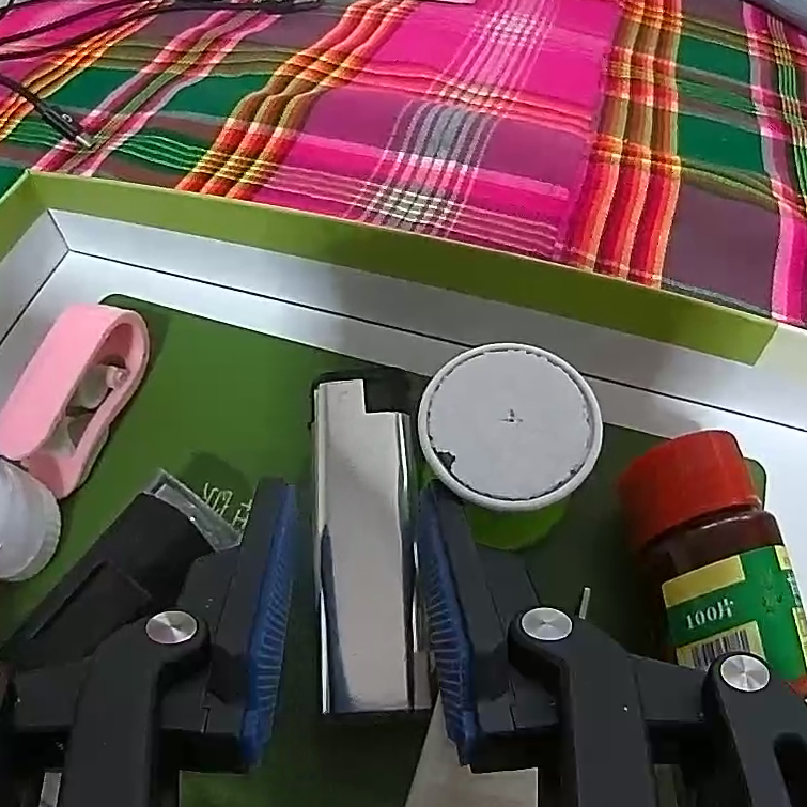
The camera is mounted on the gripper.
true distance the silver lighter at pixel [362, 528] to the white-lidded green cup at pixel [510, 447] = 4 centimetres.
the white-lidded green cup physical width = 3 centimetres.
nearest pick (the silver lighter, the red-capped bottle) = The red-capped bottle.
